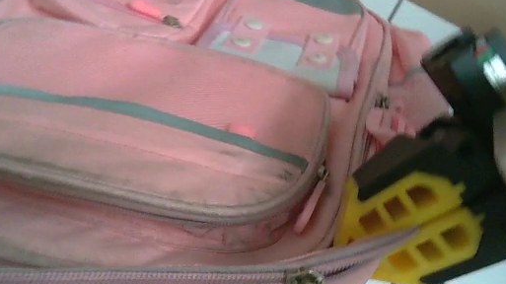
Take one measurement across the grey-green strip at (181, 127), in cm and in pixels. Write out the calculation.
Real size ≈ 17.5 cm
Edges: (0, 83), (304, 158)
Size in the image = √((304 - 0)² + (158 - 83)²) = 313 px
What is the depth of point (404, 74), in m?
0.333
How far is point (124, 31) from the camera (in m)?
0.277
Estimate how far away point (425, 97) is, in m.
0.311
